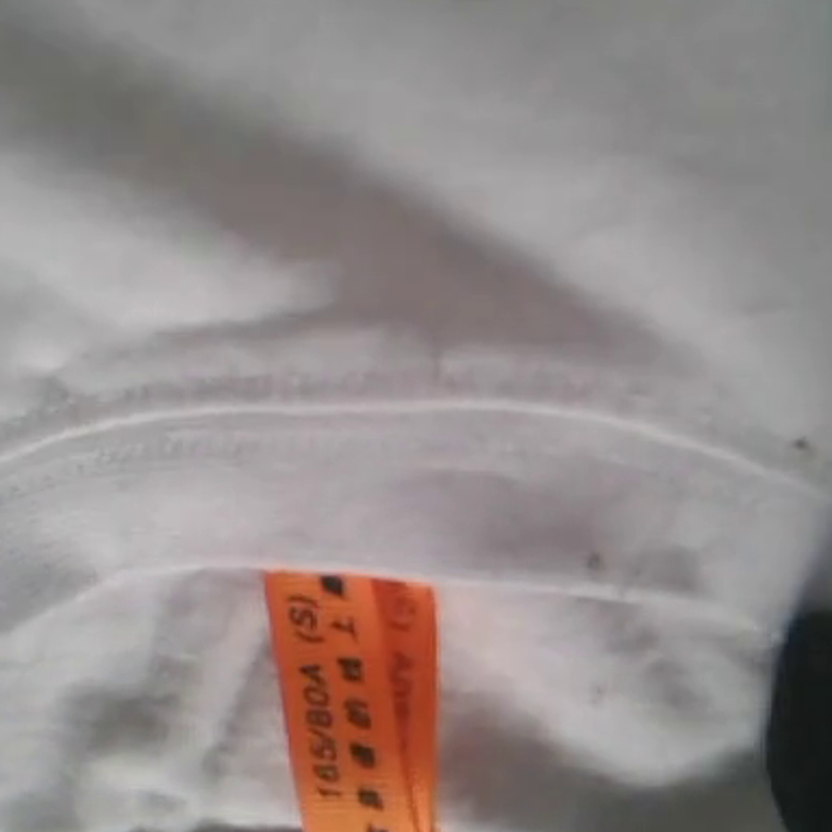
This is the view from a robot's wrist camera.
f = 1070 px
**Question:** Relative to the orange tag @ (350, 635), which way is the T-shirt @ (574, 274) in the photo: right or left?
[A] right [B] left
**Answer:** A

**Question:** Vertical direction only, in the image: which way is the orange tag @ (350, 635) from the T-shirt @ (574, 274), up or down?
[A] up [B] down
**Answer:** B

